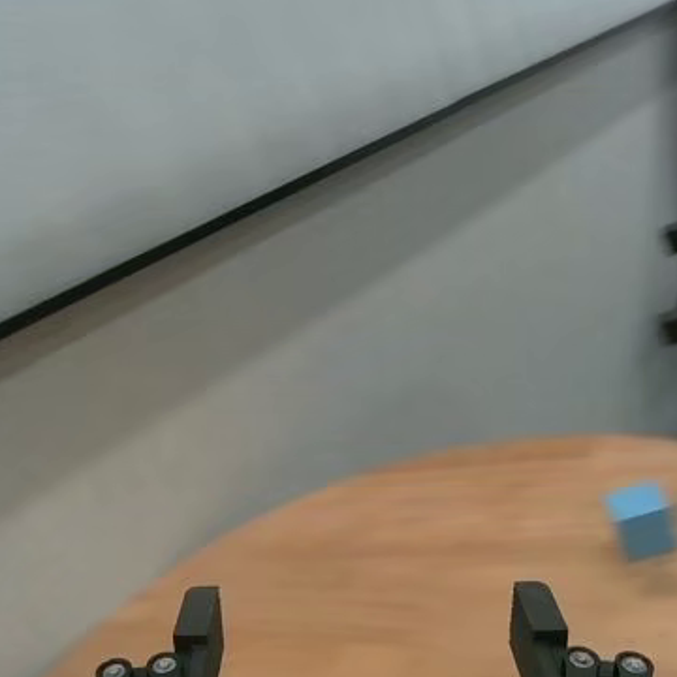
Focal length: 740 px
The blue block seen at (642, 521) is approximately 3.2 cm in width.
The blue block seen at (642, 521) appears at a camera distance of 41.5 cm.
